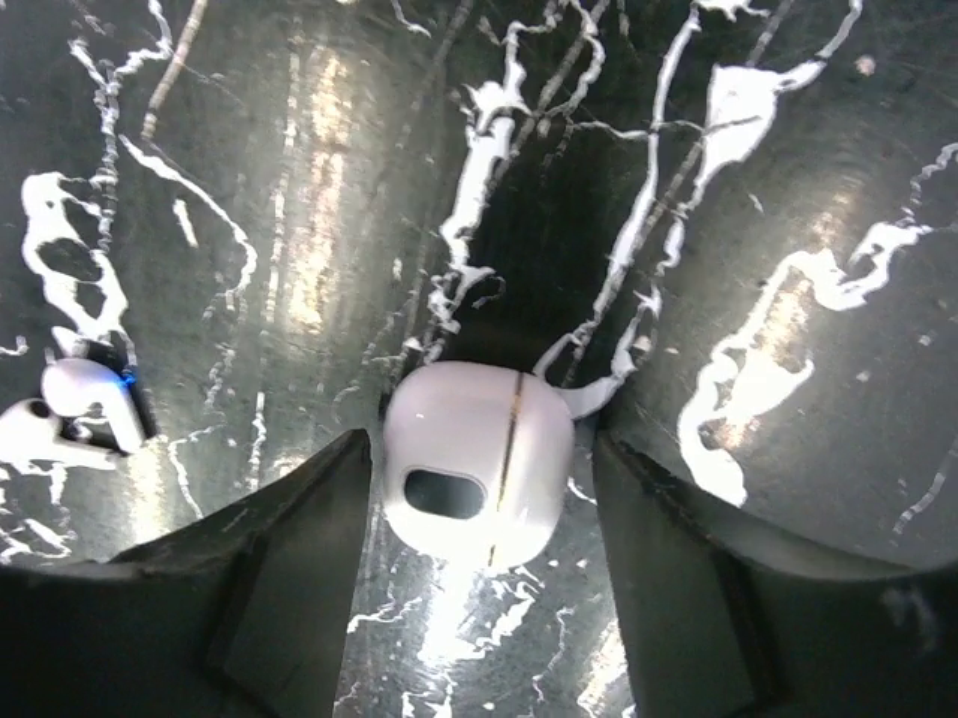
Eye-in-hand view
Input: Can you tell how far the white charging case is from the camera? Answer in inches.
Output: 5.1 inches
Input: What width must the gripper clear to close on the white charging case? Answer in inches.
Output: 1.7 inches
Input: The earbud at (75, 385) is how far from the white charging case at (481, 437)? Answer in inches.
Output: 4.4 inches
